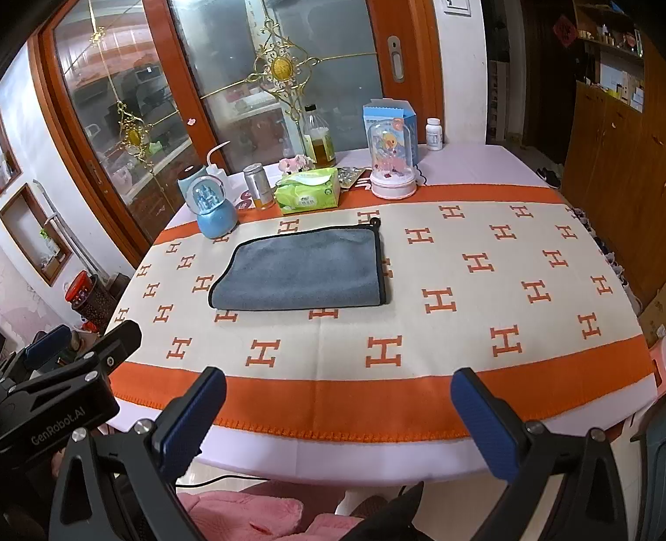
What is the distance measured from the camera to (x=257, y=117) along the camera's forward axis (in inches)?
31.72

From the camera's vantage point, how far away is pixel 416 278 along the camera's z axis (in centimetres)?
41.3

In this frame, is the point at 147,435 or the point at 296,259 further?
the point at 296,259

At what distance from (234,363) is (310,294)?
0.16 metres

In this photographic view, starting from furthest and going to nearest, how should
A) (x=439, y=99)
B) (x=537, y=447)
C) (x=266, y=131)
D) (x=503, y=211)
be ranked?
(x=266, y=131), (x=439, y=99), (x=503, y=211), (x=537, y=447)

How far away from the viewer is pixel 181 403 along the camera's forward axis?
80mm

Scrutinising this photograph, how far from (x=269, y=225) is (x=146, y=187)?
3.149ft

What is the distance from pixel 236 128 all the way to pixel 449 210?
780mm

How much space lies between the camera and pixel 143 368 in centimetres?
38.7

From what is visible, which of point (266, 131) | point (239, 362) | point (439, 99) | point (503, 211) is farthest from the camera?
point (266, 131)

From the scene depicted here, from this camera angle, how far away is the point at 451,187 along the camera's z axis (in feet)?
1.90

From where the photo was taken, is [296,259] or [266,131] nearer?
[296,259]

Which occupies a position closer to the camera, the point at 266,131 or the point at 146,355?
the point at 146,355

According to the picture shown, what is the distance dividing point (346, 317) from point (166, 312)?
1.252 ft

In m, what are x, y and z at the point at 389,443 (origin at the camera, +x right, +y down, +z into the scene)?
(0.064, 0.196, 0.253)

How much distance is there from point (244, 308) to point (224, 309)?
41 mm

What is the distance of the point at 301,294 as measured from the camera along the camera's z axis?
0.41 meters

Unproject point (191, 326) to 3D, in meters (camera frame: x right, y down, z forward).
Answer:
(-0.260, 0.099, 0.433)

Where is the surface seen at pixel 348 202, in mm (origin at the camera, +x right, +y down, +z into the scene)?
(34, -157, 602)

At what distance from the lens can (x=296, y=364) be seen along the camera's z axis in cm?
34.9

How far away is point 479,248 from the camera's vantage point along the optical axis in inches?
16.94

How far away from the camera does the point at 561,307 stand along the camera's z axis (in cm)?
30.9

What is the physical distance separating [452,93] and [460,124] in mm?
117
